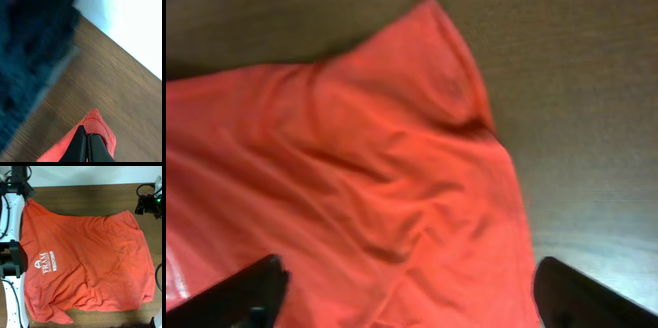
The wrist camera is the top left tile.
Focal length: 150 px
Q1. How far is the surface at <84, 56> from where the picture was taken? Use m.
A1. Approximately 0.234 metres.

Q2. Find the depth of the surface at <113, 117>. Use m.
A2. Approximately 0.220 metres.

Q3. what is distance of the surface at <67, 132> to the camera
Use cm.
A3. Approximately 20.8 centimetres.

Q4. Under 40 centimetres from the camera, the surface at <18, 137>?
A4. Yes.

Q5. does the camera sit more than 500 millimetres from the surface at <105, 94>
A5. No.

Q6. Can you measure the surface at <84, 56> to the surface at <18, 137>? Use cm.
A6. Approximately 15.0 centimetres.

